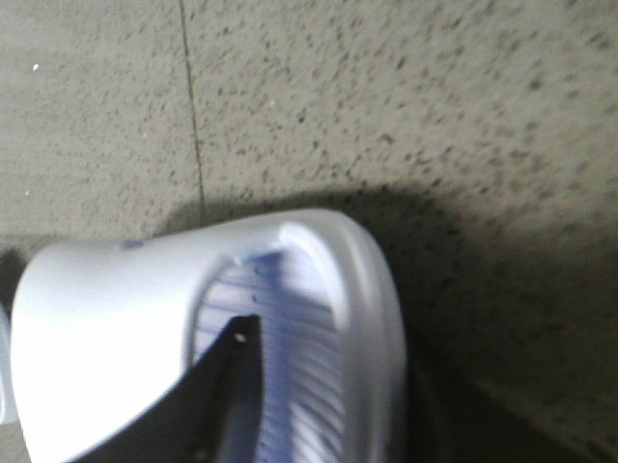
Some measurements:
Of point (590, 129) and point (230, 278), point (590, 129) is lower.
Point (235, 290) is 32 millimeters above the counter.
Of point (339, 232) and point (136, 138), point (136, 138) is lower.
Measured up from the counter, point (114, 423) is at 53 millimeters.
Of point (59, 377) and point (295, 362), point (59, 377) is higher.
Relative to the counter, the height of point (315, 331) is 26 millimeters.
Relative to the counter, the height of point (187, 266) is 44 millimeters.
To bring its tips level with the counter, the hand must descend 23 millimeters.
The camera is 110 millimeters above the counter.
